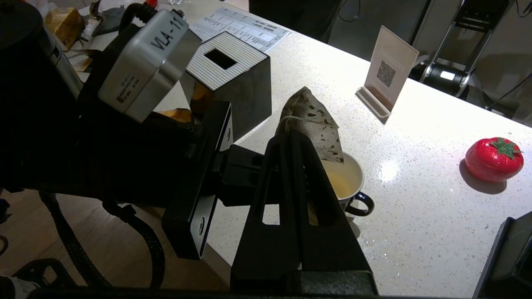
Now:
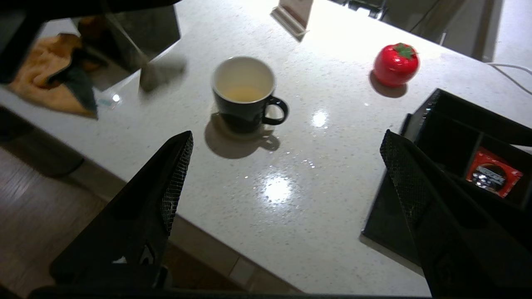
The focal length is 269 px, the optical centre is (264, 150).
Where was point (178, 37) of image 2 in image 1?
[270, 114]
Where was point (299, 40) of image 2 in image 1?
[383, 122]
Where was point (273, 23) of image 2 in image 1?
[358, 103]
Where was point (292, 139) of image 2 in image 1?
[373, 229]
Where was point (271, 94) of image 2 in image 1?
[359, 190]
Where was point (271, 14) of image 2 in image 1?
[356, 94]
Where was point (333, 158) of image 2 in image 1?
[417, 256]
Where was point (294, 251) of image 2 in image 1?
out of view
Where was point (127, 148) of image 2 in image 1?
[219, 218]
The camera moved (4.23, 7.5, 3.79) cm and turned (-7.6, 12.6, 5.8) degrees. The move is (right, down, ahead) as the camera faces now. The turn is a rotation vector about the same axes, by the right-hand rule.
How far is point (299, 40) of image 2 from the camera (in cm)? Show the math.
Same point in image 1: (383, 122)
Lens distortion: small
With the camera's turn undone = (383, 122) rotated by (7.6, -12.6, -5.8) degrees = (315, 80)
Parallax in y = 80 - 40 = 40 px
Pixels from centre = 80 - 150 = -70 px
Depth = (focal length * move down - pixels from centre * move ahead) / parallax = (269 * 7.5 - (-70) * 3.79) / 40 = (2017.5 - (-265.3)) / 40 = 2282.8 / 40 = 57.1 cm
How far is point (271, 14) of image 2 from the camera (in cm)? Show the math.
Same point in image 1: (356, 94)
Lens distortion: small
With the camera's turn undone = (356, 94) rotated by (7.6, -12.6, -5.8) degrees = (288, 53)
Parallax in y = 53 - 14 = 39 px
Pixels from centre = 53 - 150 = -97 px
Depth = (focal length * move down - pixels from centre * move ahead) / parallax = (269 * 7.5 - (-97) * 3.79) / 39 = (2017.5 - (-367.63)) / 39 = 2385.13 / 39 = 61.2 cm
